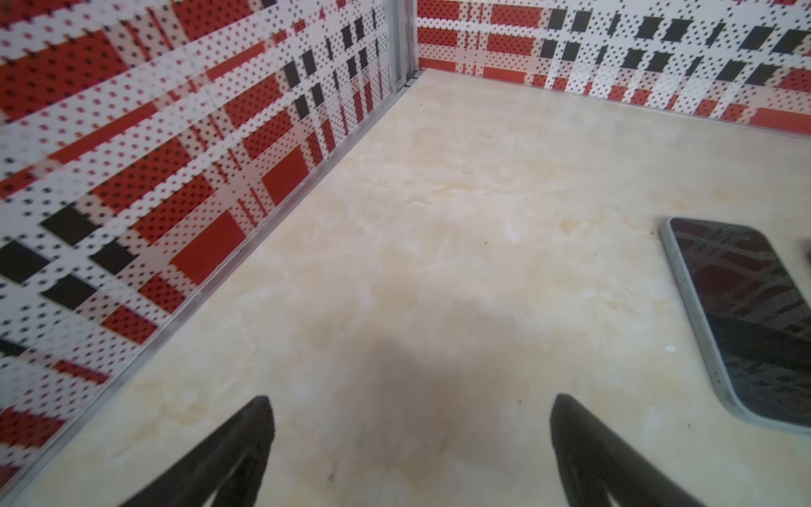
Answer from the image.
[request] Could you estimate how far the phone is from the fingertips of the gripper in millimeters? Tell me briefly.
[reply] The phone lies roughly 253 millimeters from the fingertips.
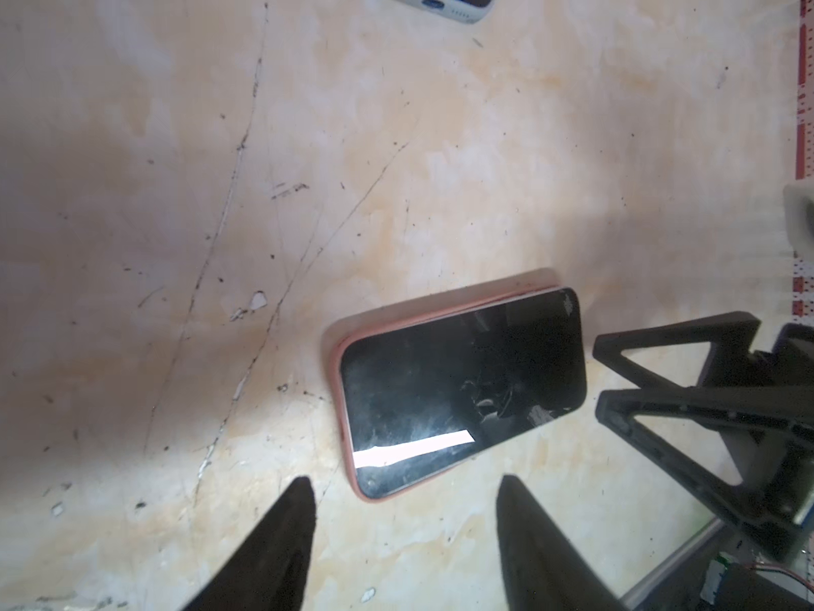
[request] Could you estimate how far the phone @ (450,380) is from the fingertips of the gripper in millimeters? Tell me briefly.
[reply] The phone @ (450,380) lies roughly 84 millimeters from the fingertips.
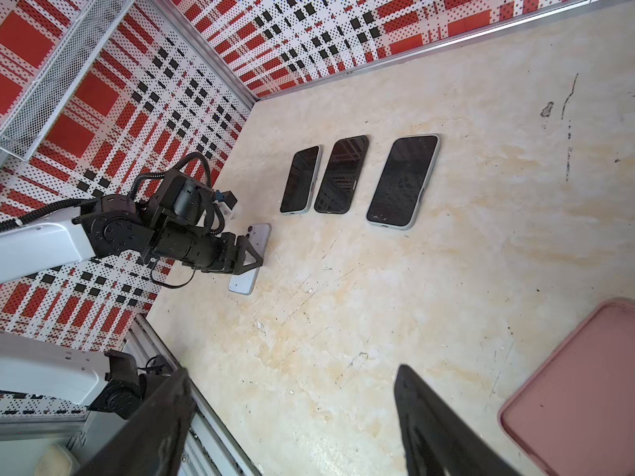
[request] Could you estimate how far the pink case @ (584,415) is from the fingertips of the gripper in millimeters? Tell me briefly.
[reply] The pink case @ (584,415) lies roughly 293 millimeters from the fingertips.
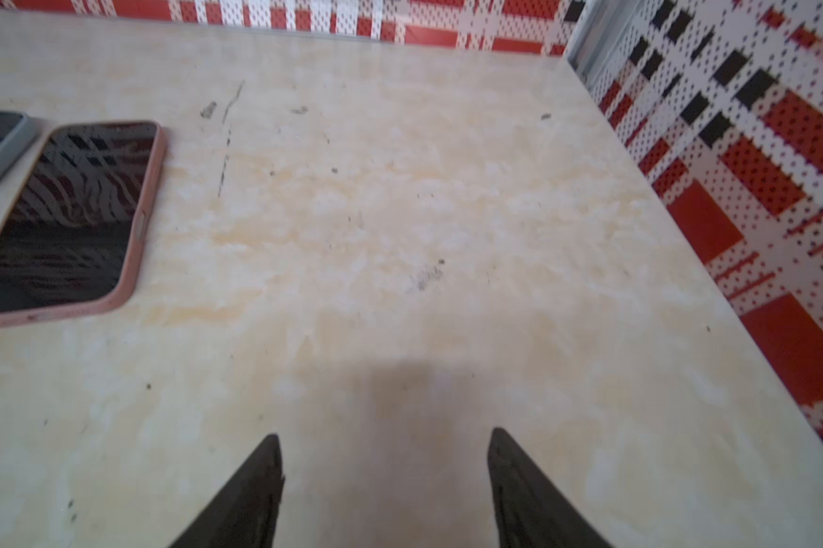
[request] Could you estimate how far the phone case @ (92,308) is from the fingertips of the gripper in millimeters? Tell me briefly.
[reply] The phone case @ (92,308) lies roughly 176 millimeters from the fingertips.
